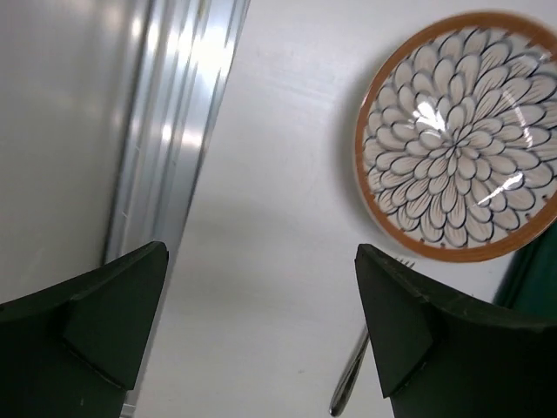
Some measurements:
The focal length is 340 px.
distance camera the point at <280, 225>
A) 66 cm
B) 32 cm

B

Determine whether the point at <419, 313> is positioned farther from the camera than the fork at <352, 378>.
A) Yes
B) No

B

Report the depth value at the point at <365, 384>.
A) 36 cm
B) 75 cm

A

how far away is the fork at <352, 378> from the petal-patterned plate at <457, 134>
A) 18 cm
B) 26 cm

B

How far back from the lens is the petal-patterned plate at <457, 134>?
A) 16 cm
B) 8 cm
C) 31 cm
D) 4 cm

C

If I'm looking through this camera, how far away is the point at <376, 238>?
A) 20 cm
B) 55 cm
C) 33 cm

C

